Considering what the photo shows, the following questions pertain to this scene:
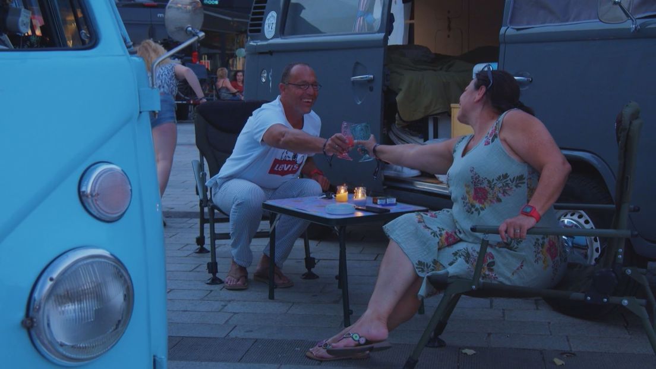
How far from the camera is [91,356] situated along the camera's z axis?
176cm

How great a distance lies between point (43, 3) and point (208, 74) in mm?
21252

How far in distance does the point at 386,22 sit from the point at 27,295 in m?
4.31

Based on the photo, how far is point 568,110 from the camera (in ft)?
14.1

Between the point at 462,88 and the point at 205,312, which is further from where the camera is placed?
the point at 462,88

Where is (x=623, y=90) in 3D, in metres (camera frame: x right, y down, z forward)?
(1.56, -0.49, 4.04)

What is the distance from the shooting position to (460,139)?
3.92 metres

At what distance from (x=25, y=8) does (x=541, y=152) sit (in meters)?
2.17

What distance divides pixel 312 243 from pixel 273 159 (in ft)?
5.83

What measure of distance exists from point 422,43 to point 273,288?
3.70 meters

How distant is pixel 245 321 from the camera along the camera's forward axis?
4457 millimetres

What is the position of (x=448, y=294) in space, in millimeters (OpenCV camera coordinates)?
(519, 476, 3307)

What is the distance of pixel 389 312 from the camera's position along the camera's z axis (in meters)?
3.54

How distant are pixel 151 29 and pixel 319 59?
1451 millimetres

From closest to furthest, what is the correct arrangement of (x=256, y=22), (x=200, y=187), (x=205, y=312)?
(x=205, y=312) → (x=200, y=187) → (x=256, y=22)

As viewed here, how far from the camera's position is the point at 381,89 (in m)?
5.55

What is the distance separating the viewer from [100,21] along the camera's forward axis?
7.10ft

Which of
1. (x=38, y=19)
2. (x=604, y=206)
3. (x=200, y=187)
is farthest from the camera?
(x=200, y=187)

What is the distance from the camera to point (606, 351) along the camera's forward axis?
12.6 ft

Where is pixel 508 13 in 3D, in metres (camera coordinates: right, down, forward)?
(1.10, -1.04, 4.67)

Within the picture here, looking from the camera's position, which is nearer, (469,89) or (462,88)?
(469,89)

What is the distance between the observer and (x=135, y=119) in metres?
2.03
